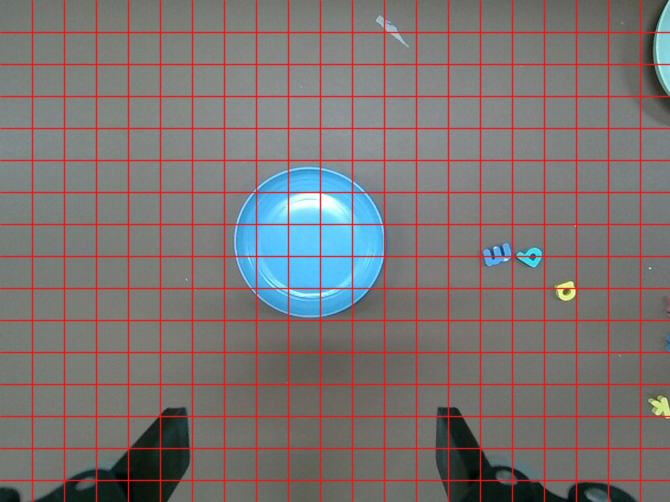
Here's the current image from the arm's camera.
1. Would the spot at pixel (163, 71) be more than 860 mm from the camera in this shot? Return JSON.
{"answer": false}
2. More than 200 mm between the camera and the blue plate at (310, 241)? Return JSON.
{"answer": true}
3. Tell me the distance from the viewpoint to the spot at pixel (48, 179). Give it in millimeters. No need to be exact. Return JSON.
{"answer_mm": 575}
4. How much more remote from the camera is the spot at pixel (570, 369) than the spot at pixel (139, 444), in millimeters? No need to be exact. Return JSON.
{"answer_mm": 464}
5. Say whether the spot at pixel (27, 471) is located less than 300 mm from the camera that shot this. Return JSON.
{"answer": false}
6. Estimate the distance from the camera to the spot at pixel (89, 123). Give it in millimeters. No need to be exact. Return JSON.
{"answer_mm": 566}
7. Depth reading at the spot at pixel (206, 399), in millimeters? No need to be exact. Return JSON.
{"answer_mm": 603}
